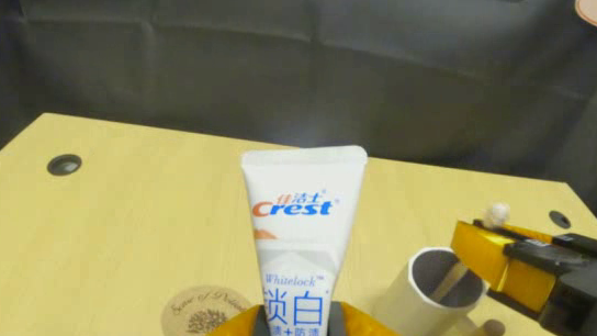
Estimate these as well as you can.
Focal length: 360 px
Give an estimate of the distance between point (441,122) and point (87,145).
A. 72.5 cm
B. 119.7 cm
A
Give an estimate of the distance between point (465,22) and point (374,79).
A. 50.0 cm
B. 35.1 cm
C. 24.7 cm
C
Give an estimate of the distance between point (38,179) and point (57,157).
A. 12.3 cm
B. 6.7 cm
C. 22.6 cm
B
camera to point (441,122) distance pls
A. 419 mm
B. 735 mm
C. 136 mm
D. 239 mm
B
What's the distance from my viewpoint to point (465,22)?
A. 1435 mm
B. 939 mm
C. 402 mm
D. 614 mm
D
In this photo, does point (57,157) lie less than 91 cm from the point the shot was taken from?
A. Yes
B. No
A
